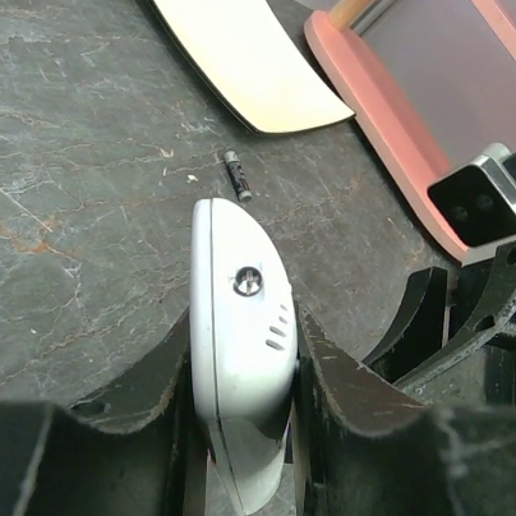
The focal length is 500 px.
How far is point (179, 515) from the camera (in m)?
0.078
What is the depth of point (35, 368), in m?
0.216
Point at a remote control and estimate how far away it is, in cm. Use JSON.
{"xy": [234, 276], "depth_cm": 8.9}
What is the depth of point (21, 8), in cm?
32.7
